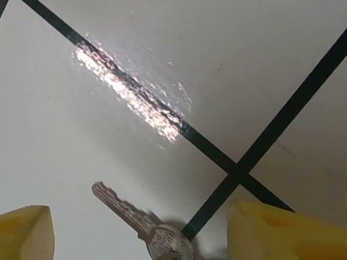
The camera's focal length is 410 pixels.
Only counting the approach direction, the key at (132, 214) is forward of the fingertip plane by 2.9 cm.
